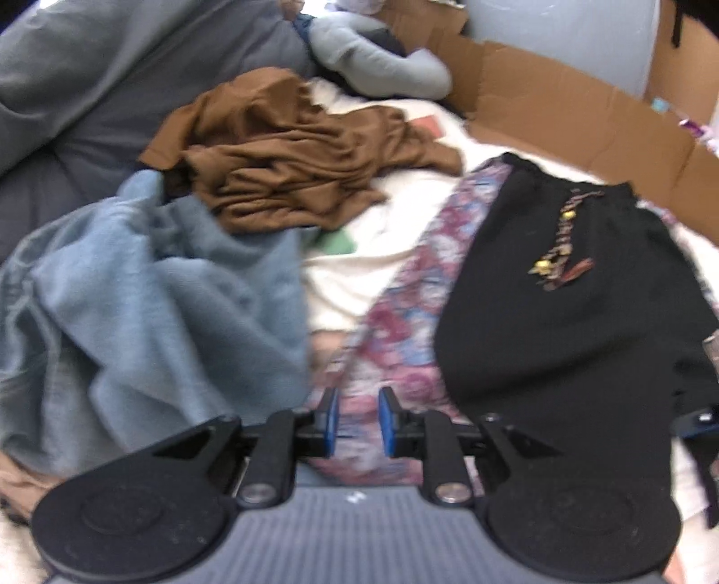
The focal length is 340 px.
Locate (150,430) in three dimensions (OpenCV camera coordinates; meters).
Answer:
(-0.105, 0.059, 0.133)

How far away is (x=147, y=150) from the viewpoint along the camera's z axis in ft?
0.883

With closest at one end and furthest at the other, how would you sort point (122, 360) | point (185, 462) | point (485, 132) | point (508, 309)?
point (185, 462), point (122, 360), point (508, 309), point (485, 132)

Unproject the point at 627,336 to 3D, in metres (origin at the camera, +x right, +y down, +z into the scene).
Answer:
(0.235, 0.022, 0.220)

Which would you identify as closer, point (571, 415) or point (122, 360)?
point (122, 360)

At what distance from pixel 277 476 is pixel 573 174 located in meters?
0.636

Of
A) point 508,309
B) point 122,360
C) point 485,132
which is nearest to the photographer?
point 122,360

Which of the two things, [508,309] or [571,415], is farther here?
[508,309]

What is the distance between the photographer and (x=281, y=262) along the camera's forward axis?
0.878 feet

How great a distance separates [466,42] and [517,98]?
154 mm

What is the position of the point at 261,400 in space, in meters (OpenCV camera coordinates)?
(-0.058, 0.051, 0.182)

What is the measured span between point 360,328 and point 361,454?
0.090 m

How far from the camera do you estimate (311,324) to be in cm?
24.5

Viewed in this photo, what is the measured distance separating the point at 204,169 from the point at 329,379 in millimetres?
205

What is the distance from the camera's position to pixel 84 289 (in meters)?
0.121

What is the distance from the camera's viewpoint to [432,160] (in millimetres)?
372

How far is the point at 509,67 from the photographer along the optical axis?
0.458 meters

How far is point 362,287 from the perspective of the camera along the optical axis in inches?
10.62

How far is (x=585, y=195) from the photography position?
350mm

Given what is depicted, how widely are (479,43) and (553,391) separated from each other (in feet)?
2.095

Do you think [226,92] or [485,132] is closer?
[226,92]

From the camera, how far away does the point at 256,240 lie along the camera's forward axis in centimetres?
27.4

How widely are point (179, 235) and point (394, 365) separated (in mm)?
207
